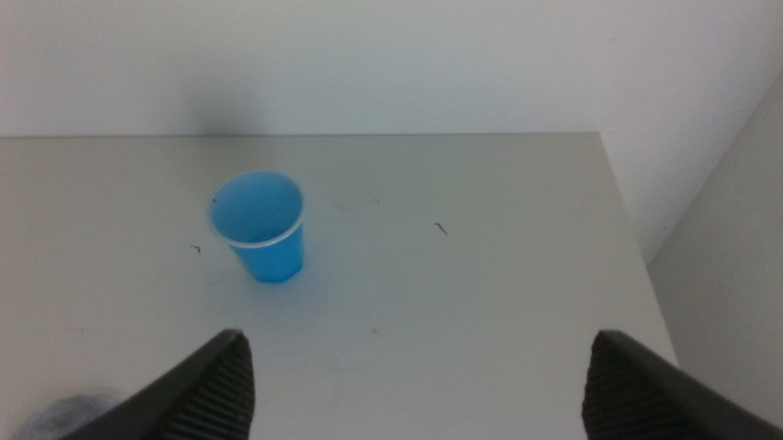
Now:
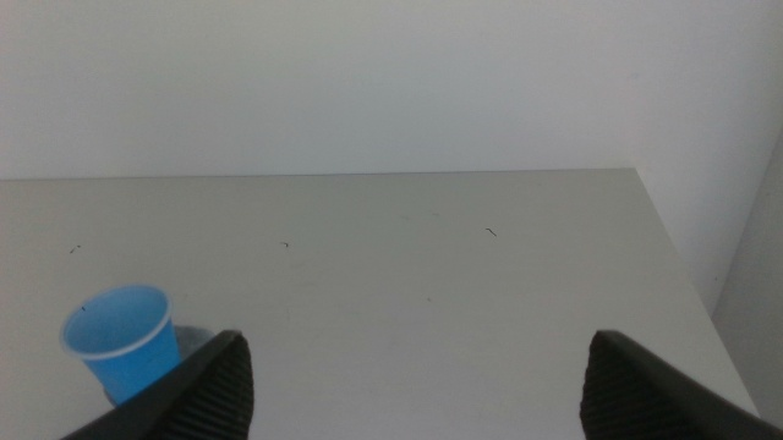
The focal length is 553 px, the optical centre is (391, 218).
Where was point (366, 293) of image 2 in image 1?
[304, 334]
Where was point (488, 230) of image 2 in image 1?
[438, 233]
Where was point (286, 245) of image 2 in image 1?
[205, 262]
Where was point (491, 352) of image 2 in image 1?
[445, 411]
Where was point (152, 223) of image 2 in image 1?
[34, 233]
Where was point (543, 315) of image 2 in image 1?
[500, 356]
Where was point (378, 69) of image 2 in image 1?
[299, 32]
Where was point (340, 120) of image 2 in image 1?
[256, 88]
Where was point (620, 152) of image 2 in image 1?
[585, 116]
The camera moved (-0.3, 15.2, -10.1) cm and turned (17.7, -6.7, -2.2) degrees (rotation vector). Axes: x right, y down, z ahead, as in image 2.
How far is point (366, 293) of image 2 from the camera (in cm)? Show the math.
In image 1: (304, 334)
Lens distortion: small
Without the rotation = (304, 334) rotated by (-17.7, 6.7, 2.2) degrees = (355, 526)
Disparity in y = 526 - 293 = 233 px
Pixels from centre = 526 - 218 = 308 px
Depth = (focal length · move down - pixels from centre · move ahead) / disparity = (553 · 15.2 - 308 · (-10.1)) / 233 = (8405.6 - (-3110.8)) / 233 = 11516.4 / 233 = 49.4 cm
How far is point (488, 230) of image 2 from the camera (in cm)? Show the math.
In image 1: (438, 233)
Lens distortion: small
Without the rotation = (438, 233) rotated by (-17.7, 6.7, 2.2) degrees = (505, 417)
Disparity in y = 417 - 230 = 187 px
Pixels from centre = 417 - 218 = 199 px
Depth = (focal length · move down - pixels from centre · move ahead) / disparity = (553 · 15.2 - 199 · (-10.1)) / 187 = (8405.6 - (-2009.9)) / 187 = 10415.5 / 187 = 55.7 cm
